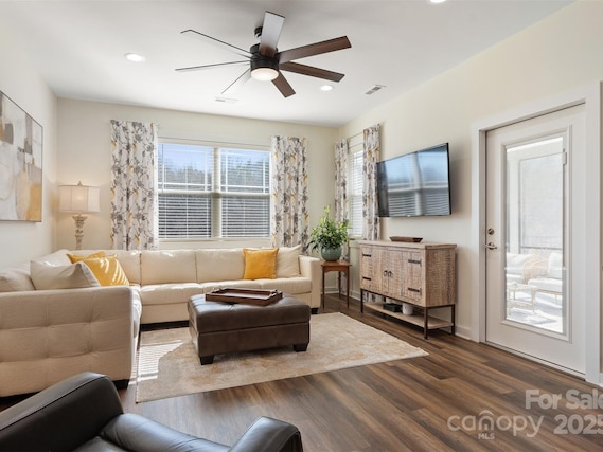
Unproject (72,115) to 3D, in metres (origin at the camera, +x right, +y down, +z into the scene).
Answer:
(-3.02, -1.45, 4.61)

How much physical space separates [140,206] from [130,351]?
9.23 ft

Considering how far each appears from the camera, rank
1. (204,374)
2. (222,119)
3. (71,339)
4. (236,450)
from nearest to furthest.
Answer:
(236,450), (71,339), (204,374), (222,119)

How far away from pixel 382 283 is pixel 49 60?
427 centimetres

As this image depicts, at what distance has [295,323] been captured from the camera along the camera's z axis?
310 centimetres

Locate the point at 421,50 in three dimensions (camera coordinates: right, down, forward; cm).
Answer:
(114, -167, 338)

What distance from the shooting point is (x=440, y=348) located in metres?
3.28

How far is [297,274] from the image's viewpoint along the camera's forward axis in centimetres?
485

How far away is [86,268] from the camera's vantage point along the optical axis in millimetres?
2451

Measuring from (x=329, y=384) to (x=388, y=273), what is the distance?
1.86 m

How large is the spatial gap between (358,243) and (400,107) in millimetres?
1901

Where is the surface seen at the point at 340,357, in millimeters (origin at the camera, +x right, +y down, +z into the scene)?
(335, 1130, 3045)

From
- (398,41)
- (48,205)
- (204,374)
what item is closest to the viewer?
(204,374)

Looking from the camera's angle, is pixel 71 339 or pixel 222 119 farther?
pixel 222 119

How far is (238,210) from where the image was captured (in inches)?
219

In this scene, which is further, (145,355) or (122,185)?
(122,185)

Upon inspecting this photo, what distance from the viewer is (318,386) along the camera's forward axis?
250cm

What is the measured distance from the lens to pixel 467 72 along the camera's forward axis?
361 cm

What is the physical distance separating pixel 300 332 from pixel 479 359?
153 centimetres

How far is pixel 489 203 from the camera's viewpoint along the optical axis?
3477mm

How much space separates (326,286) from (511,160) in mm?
3532

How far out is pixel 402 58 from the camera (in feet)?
11.7

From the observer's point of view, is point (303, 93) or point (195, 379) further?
point (303, 93)
